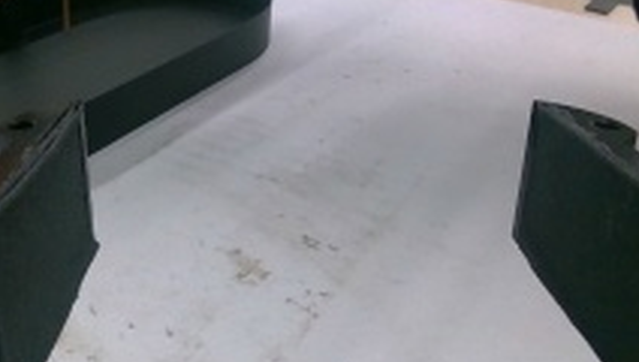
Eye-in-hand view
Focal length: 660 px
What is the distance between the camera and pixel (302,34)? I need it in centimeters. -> 46.7 cm or so.
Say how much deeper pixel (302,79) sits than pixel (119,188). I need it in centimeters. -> 11.1 cm behind.
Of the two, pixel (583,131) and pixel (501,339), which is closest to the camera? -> I'd say pixel (583,131).
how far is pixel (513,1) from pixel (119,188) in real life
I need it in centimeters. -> Looks like 40.6 cm.
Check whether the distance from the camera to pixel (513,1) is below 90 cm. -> yes
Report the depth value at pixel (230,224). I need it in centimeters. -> Its depth is about 28.0 cm.
